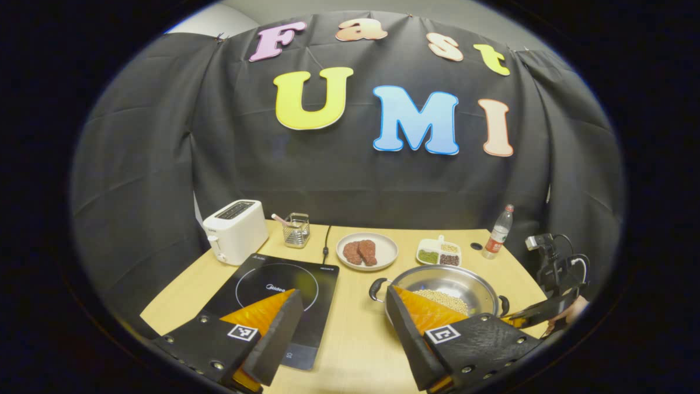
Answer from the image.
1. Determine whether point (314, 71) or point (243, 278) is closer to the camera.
Point (243, 278).
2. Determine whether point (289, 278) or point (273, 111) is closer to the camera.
Point (289, 278).
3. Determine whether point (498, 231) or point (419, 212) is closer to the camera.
Point (498, 231).
